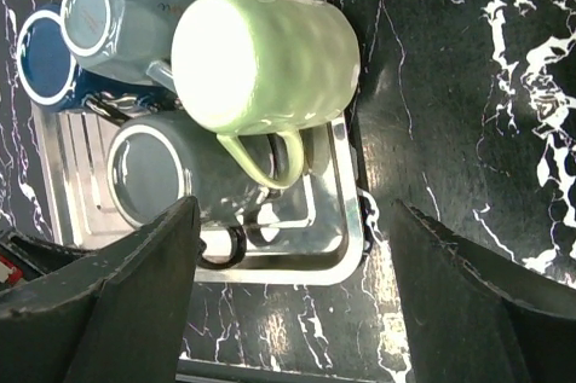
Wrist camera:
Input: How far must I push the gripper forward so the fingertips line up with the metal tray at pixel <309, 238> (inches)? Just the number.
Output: 3.7
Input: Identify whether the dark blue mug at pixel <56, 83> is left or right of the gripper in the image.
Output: left
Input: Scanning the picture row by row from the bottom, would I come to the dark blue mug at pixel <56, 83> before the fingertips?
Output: no
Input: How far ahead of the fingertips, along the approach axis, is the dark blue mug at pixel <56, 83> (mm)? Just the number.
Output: 183
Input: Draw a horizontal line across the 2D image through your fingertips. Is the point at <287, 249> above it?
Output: no
